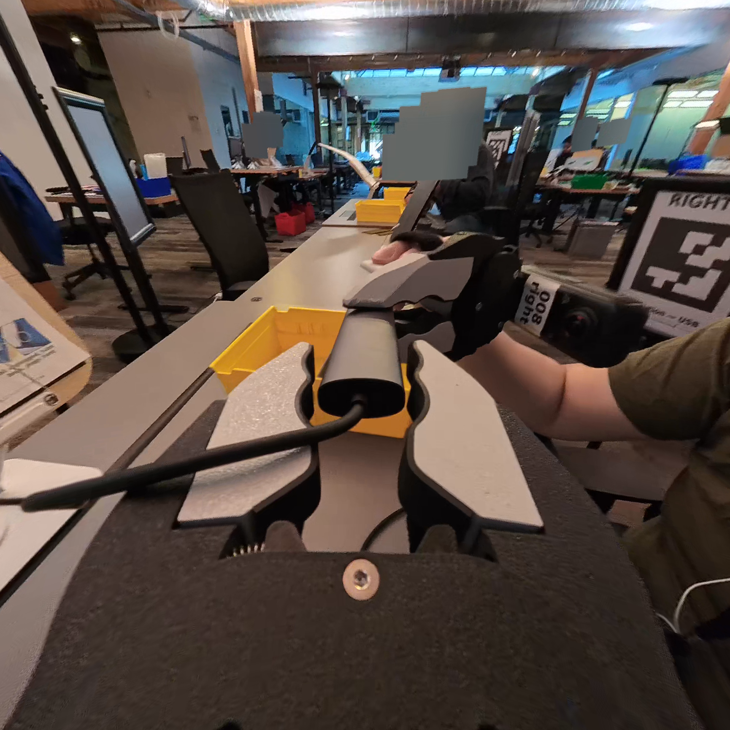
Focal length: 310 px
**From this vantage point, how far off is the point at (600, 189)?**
346.8 cm

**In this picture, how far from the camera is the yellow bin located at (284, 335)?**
60.7 cm

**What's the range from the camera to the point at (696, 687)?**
27.4 cm

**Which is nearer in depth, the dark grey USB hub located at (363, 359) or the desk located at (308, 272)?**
the dark grey USB hub

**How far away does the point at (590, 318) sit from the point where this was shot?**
18.7 cm

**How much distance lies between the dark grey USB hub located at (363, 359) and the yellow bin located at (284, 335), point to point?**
52.1 cm

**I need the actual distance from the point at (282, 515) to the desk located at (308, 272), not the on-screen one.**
118.3 cm

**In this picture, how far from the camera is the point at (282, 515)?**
6.7 cm

